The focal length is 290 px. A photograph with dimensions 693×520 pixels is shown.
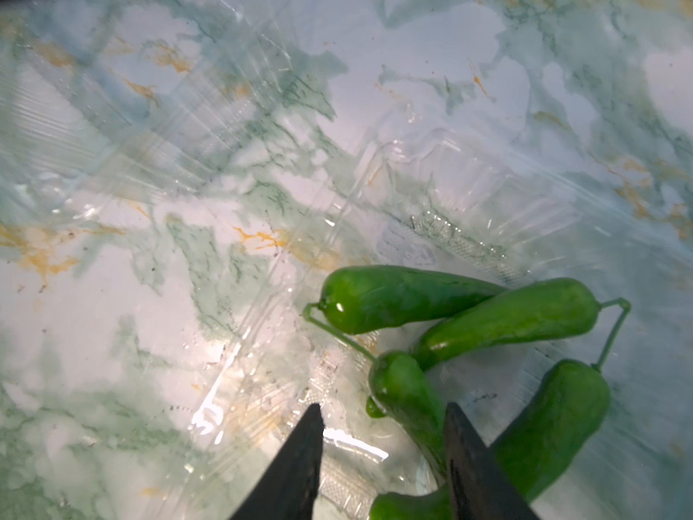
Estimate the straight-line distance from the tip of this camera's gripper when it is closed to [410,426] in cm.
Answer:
2.6

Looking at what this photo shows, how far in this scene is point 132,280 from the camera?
0.17 metres

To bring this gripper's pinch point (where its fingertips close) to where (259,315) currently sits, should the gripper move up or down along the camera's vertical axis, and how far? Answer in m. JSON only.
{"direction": "up", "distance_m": 0.022}

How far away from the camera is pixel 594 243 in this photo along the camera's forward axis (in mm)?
136

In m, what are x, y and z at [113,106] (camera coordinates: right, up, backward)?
(-0.131, 0.081, -0.177)

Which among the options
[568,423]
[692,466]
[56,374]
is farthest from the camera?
[56,374]

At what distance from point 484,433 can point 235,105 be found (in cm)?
20.7

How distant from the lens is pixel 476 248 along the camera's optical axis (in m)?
0.14

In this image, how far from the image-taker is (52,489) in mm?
161

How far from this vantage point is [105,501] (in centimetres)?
15.6

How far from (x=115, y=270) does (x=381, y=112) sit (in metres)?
0.16

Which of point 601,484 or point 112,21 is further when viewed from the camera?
point 112,21

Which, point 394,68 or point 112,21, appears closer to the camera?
point 394,68

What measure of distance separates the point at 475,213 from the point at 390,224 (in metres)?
0.04

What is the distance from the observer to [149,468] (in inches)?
6.11

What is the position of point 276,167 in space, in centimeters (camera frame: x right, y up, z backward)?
(-3.7, 4.7, -16.2)

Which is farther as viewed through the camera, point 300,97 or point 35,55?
point 35,55

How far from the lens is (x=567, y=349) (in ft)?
0.44

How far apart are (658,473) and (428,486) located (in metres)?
0.11

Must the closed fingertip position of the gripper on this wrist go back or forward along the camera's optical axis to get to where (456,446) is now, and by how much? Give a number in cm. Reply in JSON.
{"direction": "back", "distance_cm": 1.9}

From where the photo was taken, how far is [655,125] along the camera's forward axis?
0.14m

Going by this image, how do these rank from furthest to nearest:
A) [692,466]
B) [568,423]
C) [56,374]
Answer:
1. [56,374]
2. [692,466]
3. [568,423]

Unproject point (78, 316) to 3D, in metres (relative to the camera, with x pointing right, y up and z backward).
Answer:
(-0.139, -0.027, -0.168)

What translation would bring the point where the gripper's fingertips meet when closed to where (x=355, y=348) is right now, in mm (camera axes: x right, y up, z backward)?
(-4, 7, -52)

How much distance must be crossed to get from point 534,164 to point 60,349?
263 mm

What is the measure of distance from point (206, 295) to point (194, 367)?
0.112 feet

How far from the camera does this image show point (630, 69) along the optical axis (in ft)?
0.46
